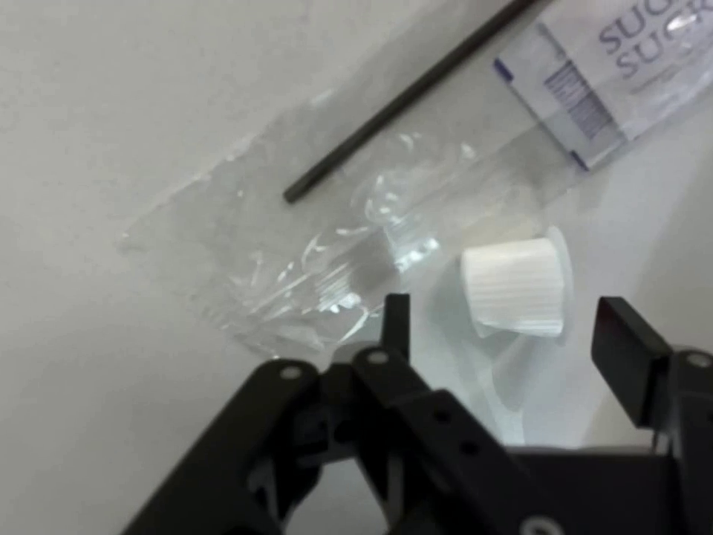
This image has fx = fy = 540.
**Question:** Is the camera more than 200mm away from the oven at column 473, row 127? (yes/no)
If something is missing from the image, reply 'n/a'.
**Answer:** n/a

**Question:** Can you see the small white ribbed cup? (yes/no)
**Answer:** yes

**Question:** So how far away from us is the point at column 400, row 505 in this picture? No need to be exact.
**Answer:** 103mm

**Question:** Can you tell how far the point at column 497, row 166 is from the camera? No need to be exact.
**Answer:** 150mm

